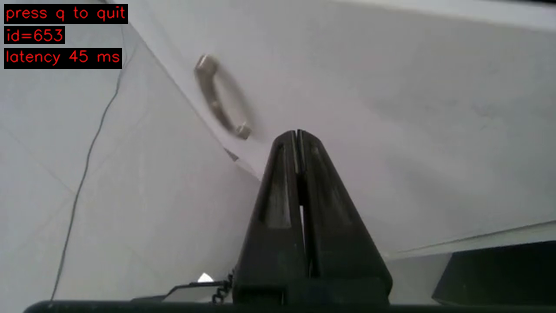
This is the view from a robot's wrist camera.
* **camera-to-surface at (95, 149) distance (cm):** 115.2
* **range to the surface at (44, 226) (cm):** 107.4
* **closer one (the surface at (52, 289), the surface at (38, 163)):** surface at (52, 289)
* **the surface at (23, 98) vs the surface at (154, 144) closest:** surface at (154, 144)
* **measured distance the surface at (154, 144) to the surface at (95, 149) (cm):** 27.0
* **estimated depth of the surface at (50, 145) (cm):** 121.2
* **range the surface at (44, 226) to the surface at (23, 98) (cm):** 69.1
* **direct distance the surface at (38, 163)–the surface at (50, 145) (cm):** 8.5
